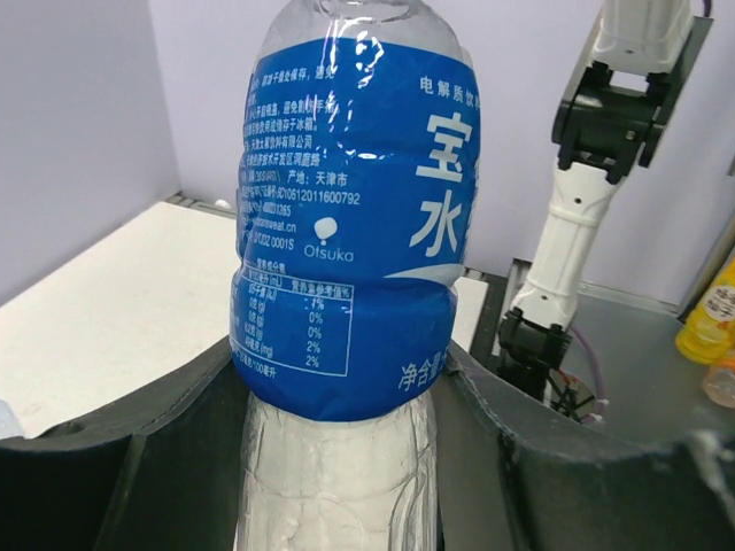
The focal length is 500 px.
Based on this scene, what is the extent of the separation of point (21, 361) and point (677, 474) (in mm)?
820

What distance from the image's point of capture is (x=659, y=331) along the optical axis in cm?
80.0

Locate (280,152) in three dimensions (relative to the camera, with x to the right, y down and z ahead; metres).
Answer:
(-0.016, -0.023, 0.094)

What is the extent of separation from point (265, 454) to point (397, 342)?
0.04m

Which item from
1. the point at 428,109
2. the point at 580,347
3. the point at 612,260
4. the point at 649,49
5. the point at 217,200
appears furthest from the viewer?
the point at 217,200

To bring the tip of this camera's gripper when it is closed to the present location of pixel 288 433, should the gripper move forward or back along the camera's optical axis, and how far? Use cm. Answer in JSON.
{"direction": "back", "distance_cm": 4.3}

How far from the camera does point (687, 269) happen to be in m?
0.82

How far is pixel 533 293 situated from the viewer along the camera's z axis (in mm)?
563

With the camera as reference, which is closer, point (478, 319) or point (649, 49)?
point (649, 49)

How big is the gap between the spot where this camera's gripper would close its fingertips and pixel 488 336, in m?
0.66

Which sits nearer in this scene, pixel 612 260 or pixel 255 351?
pixel 255 351

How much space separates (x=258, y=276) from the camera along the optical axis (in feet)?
0.33

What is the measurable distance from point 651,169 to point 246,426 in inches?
32.02

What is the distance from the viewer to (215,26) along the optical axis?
88.4 cm

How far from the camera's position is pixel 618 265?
2.809 feet

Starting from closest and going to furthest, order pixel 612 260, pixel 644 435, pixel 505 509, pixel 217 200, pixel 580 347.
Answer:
pixel 505 509
pixel 644 435
pixel 580 347
pixel 612 260
pixel 217 200

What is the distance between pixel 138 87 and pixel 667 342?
102.5cm

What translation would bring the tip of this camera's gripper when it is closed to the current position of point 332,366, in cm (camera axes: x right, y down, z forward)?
(0.1, -0.1, -5.4)

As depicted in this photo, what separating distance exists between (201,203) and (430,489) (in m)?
1.06

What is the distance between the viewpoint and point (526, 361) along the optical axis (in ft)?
1.98

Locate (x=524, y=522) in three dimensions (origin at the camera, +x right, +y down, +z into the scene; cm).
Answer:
(1.9, 3.1, 6.1)

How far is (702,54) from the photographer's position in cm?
66.5

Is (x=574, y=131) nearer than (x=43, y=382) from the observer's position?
Yes

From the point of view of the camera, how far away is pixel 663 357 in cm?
75.2

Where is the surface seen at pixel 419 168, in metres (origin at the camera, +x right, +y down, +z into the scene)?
(0.010, -0.020, 0.092)

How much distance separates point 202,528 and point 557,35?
0.78 metres

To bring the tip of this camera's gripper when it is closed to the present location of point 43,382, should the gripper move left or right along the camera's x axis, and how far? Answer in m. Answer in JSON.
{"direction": "left", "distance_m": 0.426}
